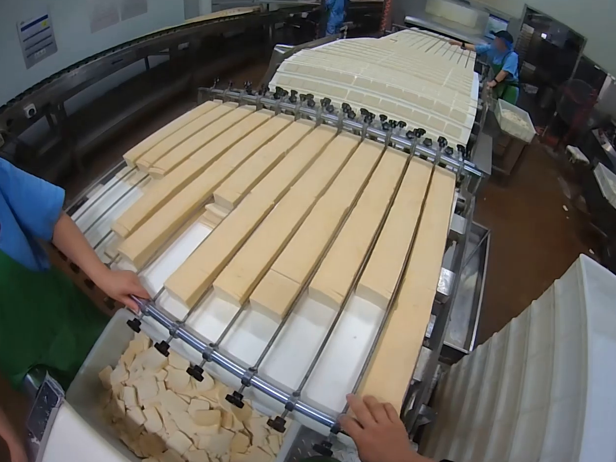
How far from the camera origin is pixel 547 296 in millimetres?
744

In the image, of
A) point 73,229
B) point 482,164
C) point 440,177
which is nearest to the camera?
point 73,229

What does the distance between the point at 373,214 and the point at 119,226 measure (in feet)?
2.258

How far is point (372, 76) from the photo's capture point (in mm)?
1476

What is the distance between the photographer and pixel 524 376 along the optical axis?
26.60 inches

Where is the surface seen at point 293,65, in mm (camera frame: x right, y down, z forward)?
(-91, -988, 1612)

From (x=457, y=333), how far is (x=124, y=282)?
6.255 feet

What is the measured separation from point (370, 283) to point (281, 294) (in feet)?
0.627

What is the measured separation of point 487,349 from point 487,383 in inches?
7.26

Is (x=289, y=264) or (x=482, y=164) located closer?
(x=289, y=264)

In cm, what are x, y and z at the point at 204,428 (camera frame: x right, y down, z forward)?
(-27.5, 50.3, 63.5)

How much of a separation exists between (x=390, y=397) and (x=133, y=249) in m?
0.676

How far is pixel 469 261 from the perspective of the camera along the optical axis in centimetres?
216.4

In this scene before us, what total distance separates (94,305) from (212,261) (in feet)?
1.412

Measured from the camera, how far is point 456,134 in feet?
4.321

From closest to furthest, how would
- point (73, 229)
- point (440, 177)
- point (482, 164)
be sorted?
point (73, 229)
point (440, 177)
point (482, 164)

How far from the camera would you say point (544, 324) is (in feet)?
2.266

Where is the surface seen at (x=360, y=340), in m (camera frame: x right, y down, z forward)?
(0.110, 0.229, 0.602)

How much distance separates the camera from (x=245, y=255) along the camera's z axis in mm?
673

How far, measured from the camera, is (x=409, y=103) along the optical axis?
4.605 ft

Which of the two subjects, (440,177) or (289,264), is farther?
(440,177)

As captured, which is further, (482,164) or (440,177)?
(482,164)

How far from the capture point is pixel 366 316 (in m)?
0.628
